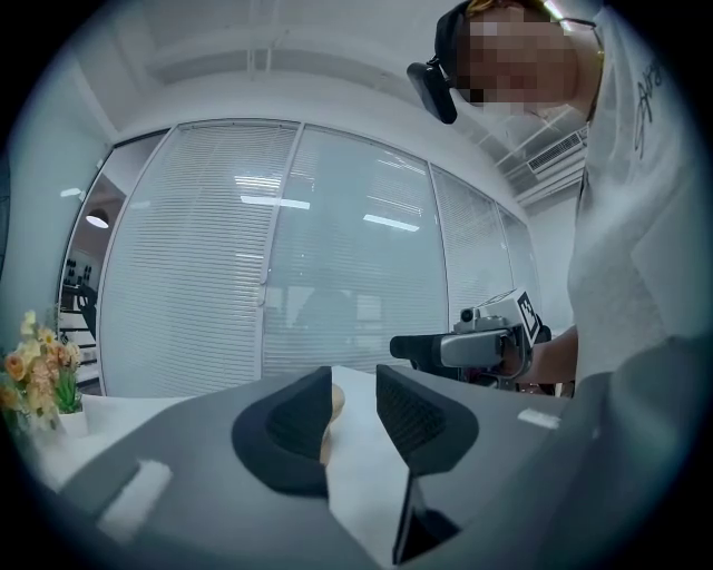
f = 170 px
Pixel (236, 174) or pixel (506, 276): which one is nearer the camera? pixel (236, 174)
How far does pixel (369, 245) lie from the point of view of this shot? Round it. 93 cm
Quick one: how much further out is pixel (465, 249) than pixel (233, 291)? Round it. 53 cm
